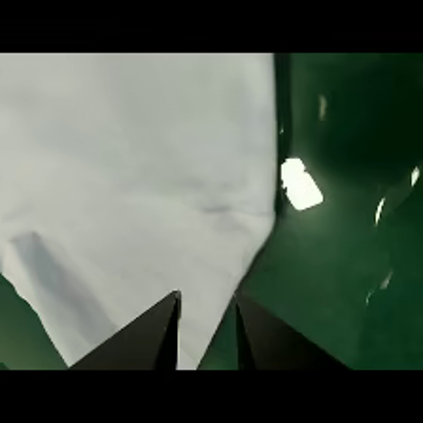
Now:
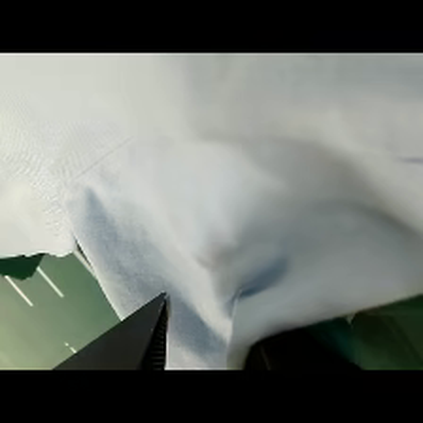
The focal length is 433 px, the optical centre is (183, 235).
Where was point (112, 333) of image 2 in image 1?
on the gripper
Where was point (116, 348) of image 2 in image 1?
on the gripper
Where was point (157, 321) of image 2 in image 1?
on the gripper
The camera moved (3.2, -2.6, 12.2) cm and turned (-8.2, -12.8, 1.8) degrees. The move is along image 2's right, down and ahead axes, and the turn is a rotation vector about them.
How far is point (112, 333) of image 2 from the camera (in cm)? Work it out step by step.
In image 1: it moves with the camera, so can't triangulate
Depth: about 15.1 cm
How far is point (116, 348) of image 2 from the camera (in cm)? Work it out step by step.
In image 1: it moves with the camera, so can't triangulate
Depth: about 13.9 cm
